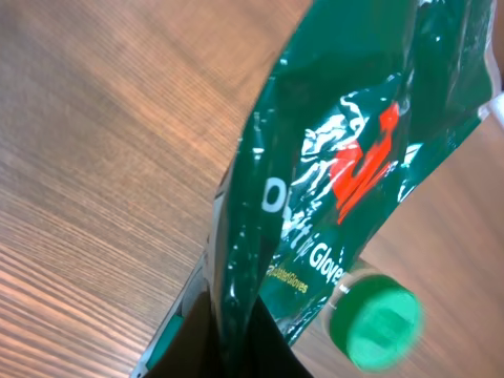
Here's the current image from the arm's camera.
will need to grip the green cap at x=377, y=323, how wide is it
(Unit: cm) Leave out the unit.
6.1
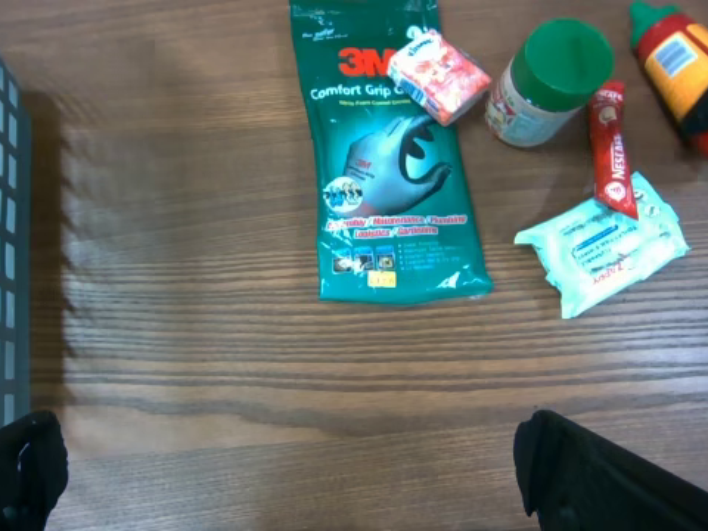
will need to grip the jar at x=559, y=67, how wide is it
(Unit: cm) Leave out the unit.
6.2
